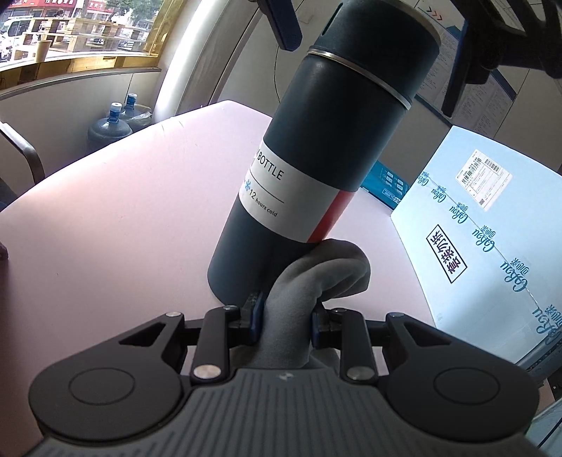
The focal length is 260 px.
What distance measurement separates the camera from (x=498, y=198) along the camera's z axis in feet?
0.942

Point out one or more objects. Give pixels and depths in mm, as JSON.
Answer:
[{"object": "grey cloth", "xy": [316, 278], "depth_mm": 127}, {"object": "big blue box", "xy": [485, 246], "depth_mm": 286}, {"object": "pink table", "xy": [133, 197], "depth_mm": 229}]

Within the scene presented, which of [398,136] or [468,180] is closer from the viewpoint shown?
[468,180]

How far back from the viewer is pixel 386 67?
0.096m

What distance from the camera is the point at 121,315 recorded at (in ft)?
0.458

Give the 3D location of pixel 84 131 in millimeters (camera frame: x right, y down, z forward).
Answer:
(-1055, -537, 1003)

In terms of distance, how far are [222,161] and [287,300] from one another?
0.317 metres

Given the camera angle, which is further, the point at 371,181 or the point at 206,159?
the point at 371,181

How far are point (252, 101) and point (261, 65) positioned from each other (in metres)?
0.265

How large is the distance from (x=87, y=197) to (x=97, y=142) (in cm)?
110.5

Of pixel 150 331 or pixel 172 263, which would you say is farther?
pixel 172 263

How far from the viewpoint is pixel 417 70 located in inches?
3.89

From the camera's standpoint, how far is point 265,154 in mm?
127

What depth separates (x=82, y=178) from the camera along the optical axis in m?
0.207

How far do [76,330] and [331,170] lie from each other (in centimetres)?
17.4

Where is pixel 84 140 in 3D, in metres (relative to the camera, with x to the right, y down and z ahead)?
(-1.072, -0.497, 1.030)

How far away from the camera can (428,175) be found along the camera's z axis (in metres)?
0.503

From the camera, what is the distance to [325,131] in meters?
0.115
